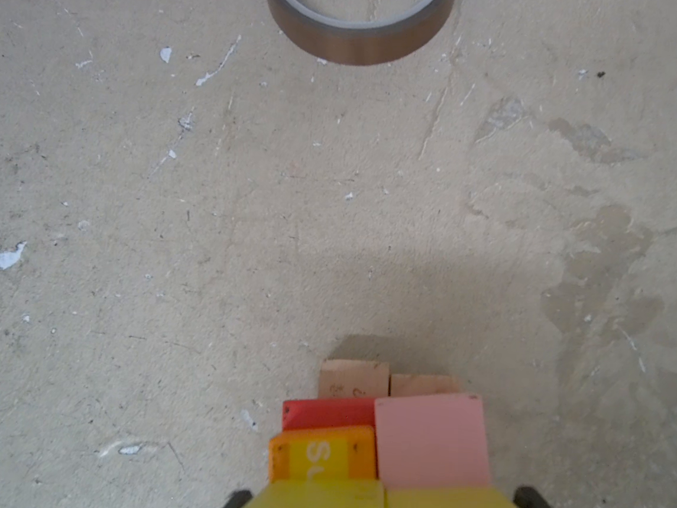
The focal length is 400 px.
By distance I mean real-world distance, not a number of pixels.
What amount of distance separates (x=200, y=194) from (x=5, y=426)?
0.352 ft

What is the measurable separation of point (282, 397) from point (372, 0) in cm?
17.4

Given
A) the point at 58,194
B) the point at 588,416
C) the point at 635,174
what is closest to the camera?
the point at 588,416

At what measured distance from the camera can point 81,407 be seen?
15.7cm

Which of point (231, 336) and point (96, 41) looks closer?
point (231, 336)

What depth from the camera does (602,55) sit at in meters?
0.181

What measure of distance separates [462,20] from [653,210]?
0.388ft

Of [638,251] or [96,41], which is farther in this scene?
[96,41]

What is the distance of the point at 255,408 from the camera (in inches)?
5.94

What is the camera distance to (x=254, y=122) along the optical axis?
7.30 inches

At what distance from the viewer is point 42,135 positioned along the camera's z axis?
0.631ft

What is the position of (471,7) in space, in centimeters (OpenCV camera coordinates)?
(6.5, -10.9, 19.4)

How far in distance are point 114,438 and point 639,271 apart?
8.39 inches

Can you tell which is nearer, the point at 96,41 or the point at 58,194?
the point at 58,194

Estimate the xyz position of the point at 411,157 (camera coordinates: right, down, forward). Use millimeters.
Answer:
(33, -39, 174)

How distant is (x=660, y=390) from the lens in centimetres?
13.8

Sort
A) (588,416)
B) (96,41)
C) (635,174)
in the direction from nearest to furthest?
(588,416) < (635,174) < (96,41)

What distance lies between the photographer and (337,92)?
186mm

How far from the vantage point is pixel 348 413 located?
0.116 metres

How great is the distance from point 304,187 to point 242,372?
0.246 feet

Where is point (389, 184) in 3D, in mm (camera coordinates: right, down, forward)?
(23, -27, 172)

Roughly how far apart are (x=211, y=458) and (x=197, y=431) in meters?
0.011

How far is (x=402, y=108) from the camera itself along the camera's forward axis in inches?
7.14
